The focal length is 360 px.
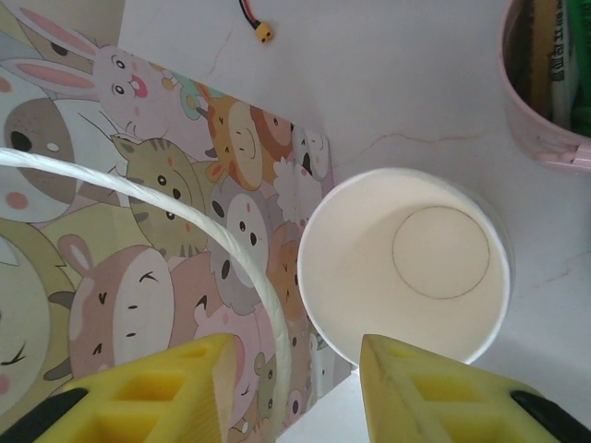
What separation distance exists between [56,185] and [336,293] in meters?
0.130

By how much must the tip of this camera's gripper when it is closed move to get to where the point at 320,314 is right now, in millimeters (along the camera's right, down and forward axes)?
(12, 10, 78)

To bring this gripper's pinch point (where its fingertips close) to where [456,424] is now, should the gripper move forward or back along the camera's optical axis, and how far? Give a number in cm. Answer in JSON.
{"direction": "back", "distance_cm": 3.5}

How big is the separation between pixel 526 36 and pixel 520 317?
179 millimetres

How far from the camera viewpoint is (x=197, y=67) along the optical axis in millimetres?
410

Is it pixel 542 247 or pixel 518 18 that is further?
pixel 542 247

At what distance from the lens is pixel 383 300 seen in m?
0.220

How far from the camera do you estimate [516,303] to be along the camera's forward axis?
249mm

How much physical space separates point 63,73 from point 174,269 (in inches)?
3.32

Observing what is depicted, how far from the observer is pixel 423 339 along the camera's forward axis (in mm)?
181

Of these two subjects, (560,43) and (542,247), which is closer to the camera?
(560,43)

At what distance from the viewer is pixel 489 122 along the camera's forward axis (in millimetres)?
257

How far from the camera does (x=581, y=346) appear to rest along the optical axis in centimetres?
23.0

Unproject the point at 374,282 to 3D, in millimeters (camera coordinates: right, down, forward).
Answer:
(50, 38, 224)

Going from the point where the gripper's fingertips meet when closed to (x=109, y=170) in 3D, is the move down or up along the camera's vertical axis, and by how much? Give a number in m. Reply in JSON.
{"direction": "up", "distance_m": 0.053}

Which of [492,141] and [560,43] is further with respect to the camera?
[492,141]

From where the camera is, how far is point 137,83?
157 millimetres

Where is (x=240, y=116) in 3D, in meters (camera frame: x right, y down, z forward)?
(-0.032, -0.063, 0.217)

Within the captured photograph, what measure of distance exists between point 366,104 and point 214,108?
0.154 m

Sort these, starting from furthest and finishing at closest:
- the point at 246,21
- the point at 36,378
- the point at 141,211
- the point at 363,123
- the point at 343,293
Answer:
the point at 246,21
the point at 363,123
the point at 343,293
the point at 141,211
the point at 36,378

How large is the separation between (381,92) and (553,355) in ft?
0.745

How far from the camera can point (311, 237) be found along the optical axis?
0.563 feet

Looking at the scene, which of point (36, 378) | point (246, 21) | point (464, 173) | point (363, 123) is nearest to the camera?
point (36, 378)

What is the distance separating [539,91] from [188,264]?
199 mm

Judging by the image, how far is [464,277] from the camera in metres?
0.232

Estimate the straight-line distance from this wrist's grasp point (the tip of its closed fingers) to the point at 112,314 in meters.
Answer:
0.074

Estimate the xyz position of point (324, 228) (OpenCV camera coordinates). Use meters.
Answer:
(0.015, 0.003, 0.174)
